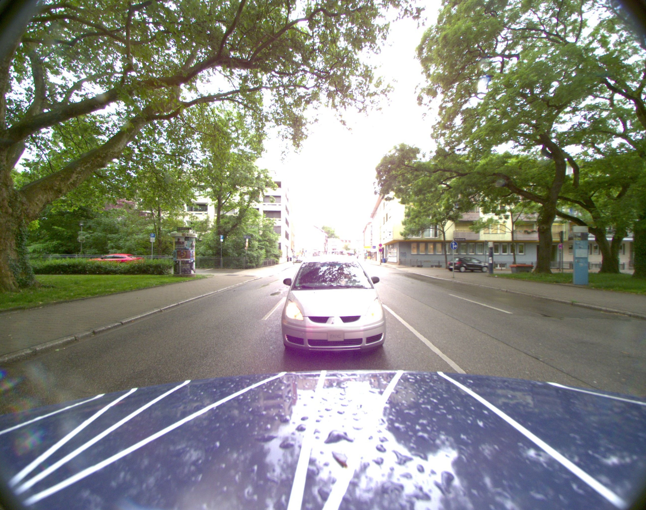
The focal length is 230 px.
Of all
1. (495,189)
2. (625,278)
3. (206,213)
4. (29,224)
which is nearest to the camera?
(29,224)

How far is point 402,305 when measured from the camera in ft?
24.2

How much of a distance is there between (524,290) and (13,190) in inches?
789

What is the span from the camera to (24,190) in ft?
24.8

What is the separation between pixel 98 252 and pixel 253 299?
26084 mm

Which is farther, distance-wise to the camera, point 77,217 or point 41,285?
point 77,217

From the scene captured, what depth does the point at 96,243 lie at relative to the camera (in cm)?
2596

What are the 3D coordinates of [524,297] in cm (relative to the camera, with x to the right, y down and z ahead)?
(820, 163, 930)

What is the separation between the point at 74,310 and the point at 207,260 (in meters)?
20.3

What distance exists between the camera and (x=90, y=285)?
9794 millimetres

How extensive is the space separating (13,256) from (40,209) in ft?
5.88

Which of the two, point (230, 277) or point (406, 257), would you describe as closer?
point (230, 277)

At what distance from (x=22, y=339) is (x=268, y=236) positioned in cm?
3111

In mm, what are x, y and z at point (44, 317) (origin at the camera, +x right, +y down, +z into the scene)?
(-7215, 1542, 5846)

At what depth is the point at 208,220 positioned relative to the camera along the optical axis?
33.5m

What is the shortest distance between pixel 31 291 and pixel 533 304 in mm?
17037

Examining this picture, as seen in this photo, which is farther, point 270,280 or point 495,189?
point 495,189

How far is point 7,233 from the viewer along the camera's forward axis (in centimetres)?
687

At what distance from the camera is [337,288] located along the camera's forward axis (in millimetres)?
5007

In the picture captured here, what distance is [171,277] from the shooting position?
1421 cm

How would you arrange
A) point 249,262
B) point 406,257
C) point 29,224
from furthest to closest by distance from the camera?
1. point 406,257
2. point 249,262
3. point 29,224

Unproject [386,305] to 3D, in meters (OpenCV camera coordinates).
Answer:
(2.01, 1.56, 7.30)

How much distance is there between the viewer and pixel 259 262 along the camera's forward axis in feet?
84.1
